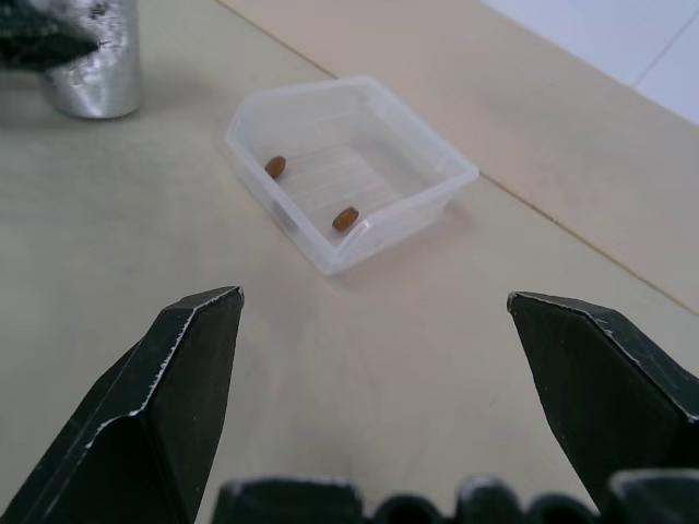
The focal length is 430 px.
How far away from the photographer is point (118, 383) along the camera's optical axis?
2.42 inches

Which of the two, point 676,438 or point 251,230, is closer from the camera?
point 676,438

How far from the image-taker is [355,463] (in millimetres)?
163

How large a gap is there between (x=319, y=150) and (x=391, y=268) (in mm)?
103

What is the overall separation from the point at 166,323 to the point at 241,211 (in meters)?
0.17

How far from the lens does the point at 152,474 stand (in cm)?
6.2

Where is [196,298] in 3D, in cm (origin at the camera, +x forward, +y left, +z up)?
(8.7, 3.0, -0.8)

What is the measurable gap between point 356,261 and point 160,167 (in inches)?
4.79

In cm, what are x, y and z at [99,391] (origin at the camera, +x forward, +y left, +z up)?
(6.1, 3.5, -1.9)

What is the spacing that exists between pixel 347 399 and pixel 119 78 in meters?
0.21

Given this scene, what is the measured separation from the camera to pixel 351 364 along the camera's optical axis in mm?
193

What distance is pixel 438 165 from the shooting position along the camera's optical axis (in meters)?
0.29

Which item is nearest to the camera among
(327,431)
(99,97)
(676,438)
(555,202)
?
(676,438)

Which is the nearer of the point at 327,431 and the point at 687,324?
the point at 327,431

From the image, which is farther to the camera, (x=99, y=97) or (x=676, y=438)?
(x=99, y=97)

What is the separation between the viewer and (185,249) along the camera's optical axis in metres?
0.21

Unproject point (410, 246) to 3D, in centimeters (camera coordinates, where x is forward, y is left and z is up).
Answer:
(25.5, -4.0, 0.8)

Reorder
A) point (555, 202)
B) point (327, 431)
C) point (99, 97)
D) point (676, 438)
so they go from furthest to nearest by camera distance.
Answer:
1. point (555, 202)
2. point (99, 97)
3. point (327, 431)
4. point (676, 438)

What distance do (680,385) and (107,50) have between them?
26.3 centimetres

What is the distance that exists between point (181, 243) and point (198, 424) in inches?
6.05

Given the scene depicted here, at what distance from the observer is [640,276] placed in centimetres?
30.8

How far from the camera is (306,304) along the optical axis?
0.688 feet

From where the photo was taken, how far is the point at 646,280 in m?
0.31
